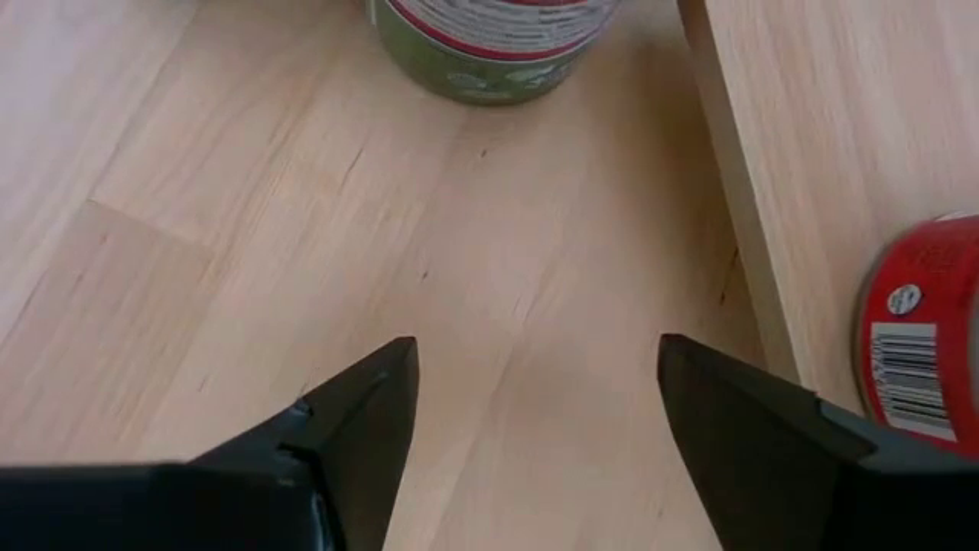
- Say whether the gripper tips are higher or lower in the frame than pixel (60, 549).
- Higher.
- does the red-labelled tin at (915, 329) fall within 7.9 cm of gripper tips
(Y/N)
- N.
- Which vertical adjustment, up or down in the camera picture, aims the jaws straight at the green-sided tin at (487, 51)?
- Up.
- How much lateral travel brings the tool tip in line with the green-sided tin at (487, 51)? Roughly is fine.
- 1 cm left.
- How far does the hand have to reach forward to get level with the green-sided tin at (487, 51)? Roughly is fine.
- 5 cm.
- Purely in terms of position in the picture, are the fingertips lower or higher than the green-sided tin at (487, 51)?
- Lower.
